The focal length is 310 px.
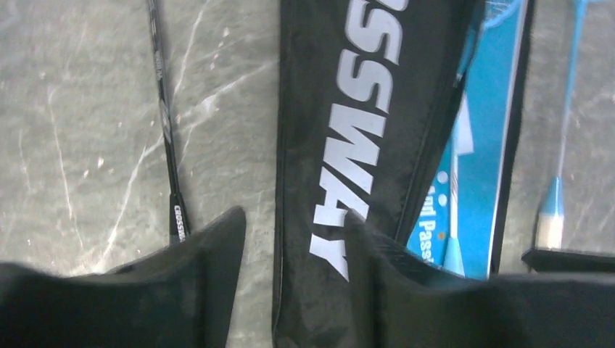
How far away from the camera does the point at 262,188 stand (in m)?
0.282

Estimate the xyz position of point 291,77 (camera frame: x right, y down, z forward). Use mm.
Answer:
(-13, -84, 266)

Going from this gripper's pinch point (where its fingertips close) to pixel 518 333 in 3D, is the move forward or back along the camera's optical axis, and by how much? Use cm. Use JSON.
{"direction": "back", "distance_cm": 11.0}

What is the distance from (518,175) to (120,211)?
0.424 metres

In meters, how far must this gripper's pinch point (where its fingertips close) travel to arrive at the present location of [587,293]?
0.122

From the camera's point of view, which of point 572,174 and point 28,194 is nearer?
point 28,194

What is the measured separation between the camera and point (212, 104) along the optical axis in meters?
0.262

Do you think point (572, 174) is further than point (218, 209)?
Yes

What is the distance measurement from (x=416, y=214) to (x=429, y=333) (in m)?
0.258

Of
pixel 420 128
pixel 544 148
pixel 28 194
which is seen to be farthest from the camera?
pixel 544 148

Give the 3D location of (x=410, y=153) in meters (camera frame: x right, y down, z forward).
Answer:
(0.096, -0.021, 0.287)

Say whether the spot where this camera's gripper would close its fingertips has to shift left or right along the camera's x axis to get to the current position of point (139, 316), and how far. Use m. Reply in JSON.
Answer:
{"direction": "left", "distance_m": 0.028}

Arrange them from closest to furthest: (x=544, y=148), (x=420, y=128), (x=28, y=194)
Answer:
(x=28, y=194)
(x=420, y=128)
(x=544, y=148)

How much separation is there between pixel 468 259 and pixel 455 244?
36mm

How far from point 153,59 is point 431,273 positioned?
0.837 ft

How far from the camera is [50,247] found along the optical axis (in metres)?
0.237

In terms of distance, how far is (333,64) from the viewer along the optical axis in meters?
0.265

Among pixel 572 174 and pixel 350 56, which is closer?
pixel 350 56

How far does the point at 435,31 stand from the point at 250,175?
0.213 meters

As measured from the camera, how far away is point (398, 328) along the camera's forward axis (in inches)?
3.04

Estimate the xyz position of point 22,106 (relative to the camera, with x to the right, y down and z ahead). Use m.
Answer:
(-0.205, -0.050, 0.223)

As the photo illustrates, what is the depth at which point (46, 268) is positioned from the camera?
23.7 cm

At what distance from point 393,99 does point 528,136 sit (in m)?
0.215

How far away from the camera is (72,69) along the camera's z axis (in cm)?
22.9

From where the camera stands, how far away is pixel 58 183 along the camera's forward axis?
9.21 inches

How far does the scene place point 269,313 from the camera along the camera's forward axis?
296mm

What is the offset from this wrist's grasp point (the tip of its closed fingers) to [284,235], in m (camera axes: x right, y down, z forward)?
(-0.013, 0.035, 0.126)
